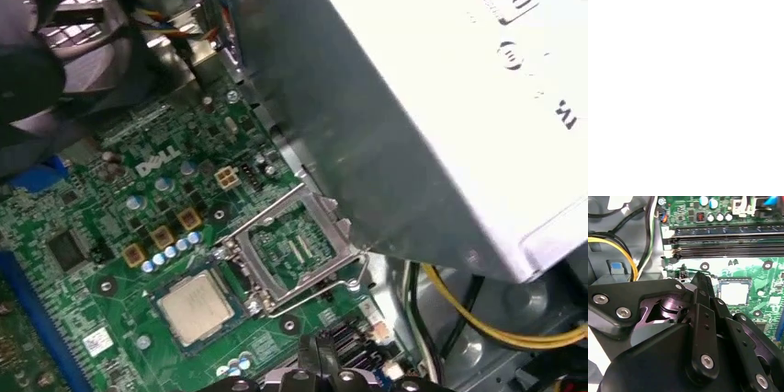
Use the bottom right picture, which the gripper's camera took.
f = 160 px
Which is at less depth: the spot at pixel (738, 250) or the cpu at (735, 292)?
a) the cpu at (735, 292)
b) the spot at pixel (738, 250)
b
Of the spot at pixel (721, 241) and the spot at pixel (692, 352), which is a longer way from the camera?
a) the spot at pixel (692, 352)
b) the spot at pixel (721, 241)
b
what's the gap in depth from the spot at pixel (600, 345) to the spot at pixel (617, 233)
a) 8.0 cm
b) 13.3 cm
b
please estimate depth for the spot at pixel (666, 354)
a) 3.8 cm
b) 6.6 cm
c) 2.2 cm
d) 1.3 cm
b
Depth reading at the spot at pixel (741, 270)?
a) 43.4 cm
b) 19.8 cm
b
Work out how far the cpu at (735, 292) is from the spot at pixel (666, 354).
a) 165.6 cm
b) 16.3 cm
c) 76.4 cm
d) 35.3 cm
b
